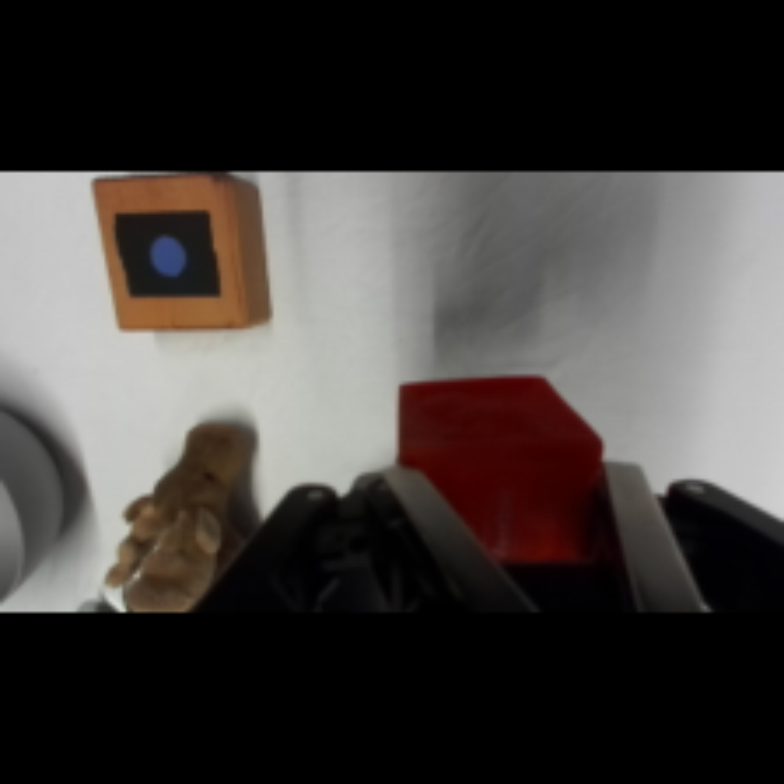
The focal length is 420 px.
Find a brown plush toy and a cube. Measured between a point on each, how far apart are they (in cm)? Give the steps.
Brown plush toy: pixel (180, 540), depth ~ 25.4 cm
Cube: pixel (183, 250), depth ~ 24.8 cm
Difference in the image plane ~ 17.3 cm
Depth difference = 25.4 - 24.8 = 0.6 cm
Distance = sqrt(difference in the image plane**2 + depth difference**2) = sqrt(17.3**2 + 0.6**2) = 17.3 cm
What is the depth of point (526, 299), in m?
0.264
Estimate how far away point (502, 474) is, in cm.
11.9
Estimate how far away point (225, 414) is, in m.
0.310
